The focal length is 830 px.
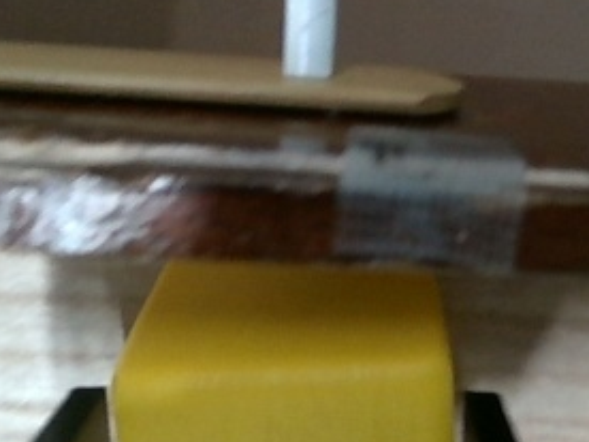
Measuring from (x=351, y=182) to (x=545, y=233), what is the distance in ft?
0.077

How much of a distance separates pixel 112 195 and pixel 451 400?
0.066 metres

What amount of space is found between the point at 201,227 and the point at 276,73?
0.126 ft

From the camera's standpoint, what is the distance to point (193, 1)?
254mm

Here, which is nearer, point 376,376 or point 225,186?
point 225,186

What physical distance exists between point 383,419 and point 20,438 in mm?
98

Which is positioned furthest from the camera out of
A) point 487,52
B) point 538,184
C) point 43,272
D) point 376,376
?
point 487,52

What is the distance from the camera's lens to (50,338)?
185 mm

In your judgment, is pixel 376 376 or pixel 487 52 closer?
pixel 376 376

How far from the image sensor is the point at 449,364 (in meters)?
0.131

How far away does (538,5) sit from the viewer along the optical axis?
0.831 ft

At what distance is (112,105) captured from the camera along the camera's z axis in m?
0.114

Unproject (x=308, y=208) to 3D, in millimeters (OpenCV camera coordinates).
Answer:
(2, -2, 97)

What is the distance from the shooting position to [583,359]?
6.96 inches

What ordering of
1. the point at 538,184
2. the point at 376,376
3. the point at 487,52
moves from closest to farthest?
the point at 538,184
the point at 376,376
the point at 487,52

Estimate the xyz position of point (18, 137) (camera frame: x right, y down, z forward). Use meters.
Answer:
(-0.032, -0.010, 0.098)

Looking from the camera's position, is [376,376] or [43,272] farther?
[43,272]

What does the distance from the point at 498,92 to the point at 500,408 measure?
5.8 cm

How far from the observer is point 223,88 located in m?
0.117

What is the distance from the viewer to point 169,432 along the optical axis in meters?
0.133

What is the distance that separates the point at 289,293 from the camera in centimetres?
15.1

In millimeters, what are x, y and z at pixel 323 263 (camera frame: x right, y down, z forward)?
(4, 5, 101)

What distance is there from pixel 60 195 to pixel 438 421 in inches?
2.73
